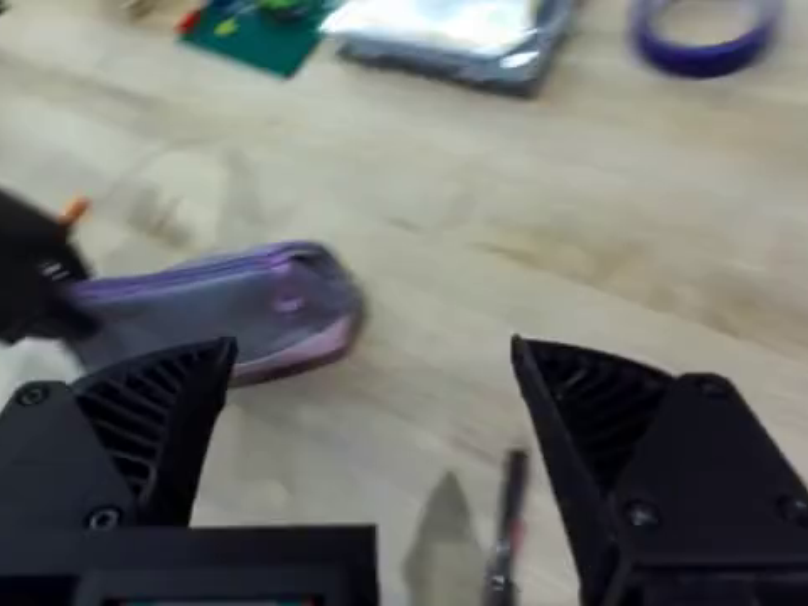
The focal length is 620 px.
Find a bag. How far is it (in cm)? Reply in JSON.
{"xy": [270, 295], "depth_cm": 39.8}
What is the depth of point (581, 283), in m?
0.415
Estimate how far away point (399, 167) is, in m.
0.502
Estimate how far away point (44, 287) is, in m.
0.389
